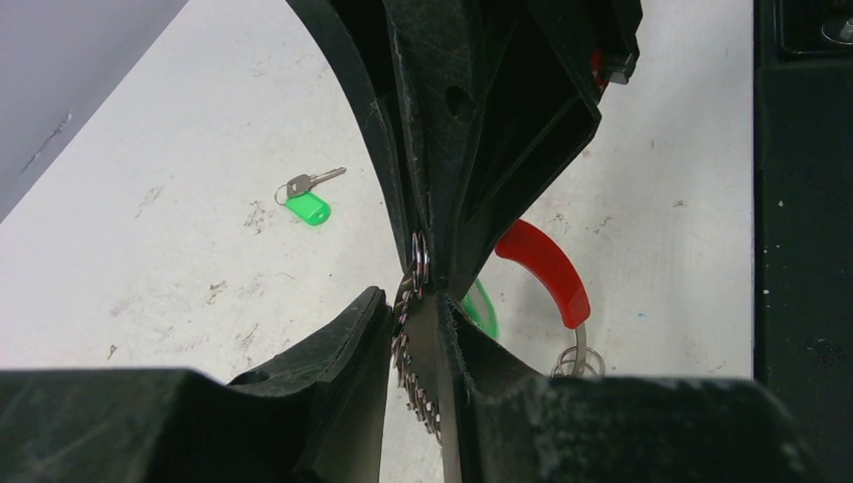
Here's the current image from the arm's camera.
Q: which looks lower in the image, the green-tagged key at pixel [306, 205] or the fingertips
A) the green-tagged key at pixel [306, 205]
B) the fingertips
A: B
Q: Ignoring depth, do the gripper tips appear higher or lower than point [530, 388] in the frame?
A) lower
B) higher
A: B
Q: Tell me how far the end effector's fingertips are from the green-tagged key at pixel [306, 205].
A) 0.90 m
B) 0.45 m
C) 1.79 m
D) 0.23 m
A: D
